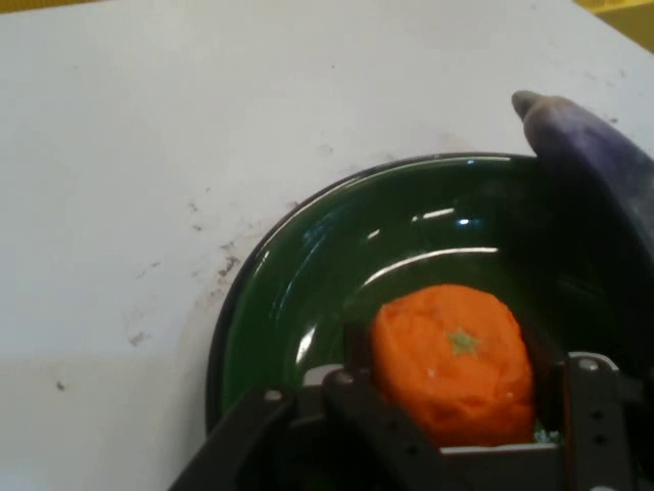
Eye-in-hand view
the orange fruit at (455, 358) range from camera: 6.3 in
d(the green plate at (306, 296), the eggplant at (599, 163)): 4.9 in
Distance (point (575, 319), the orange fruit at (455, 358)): 4.4 in
